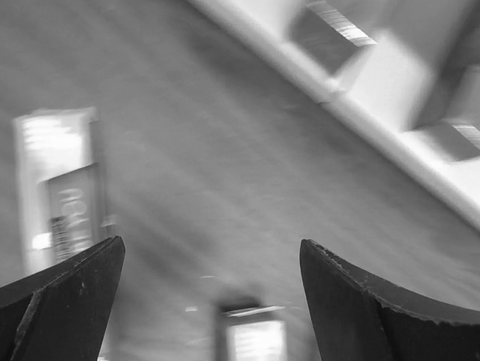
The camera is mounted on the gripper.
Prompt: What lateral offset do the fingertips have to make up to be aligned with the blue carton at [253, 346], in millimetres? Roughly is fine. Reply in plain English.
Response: With respect to the gripper tips, the lateral displacement of the blue carton at [253, 346] is 25 mm to the right.

